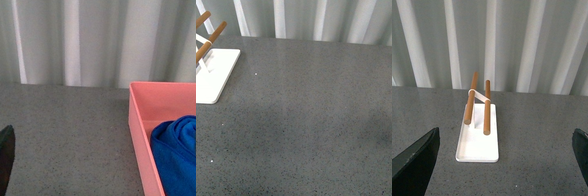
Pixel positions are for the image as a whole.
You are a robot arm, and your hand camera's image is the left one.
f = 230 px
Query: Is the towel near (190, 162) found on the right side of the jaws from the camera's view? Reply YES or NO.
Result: YES
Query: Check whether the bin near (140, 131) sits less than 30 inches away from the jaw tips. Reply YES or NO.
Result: YES
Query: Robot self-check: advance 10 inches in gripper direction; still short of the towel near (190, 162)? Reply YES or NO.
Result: NO
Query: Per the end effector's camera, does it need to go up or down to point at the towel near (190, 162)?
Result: down
